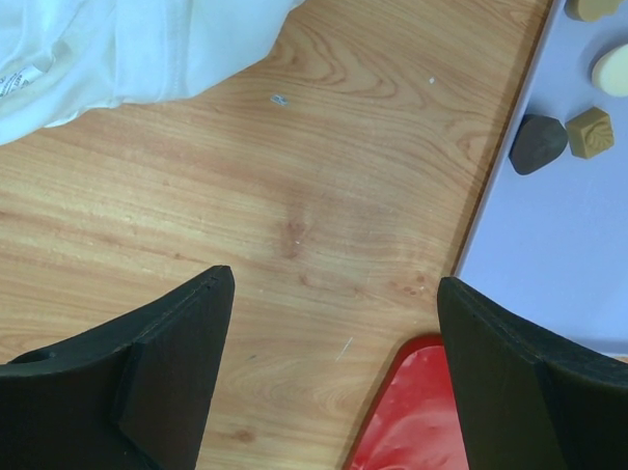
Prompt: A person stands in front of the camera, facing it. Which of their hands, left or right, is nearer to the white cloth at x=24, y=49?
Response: right

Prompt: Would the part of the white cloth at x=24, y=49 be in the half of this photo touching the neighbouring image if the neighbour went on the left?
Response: yes

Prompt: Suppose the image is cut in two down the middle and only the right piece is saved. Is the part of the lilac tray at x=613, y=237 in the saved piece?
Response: yes

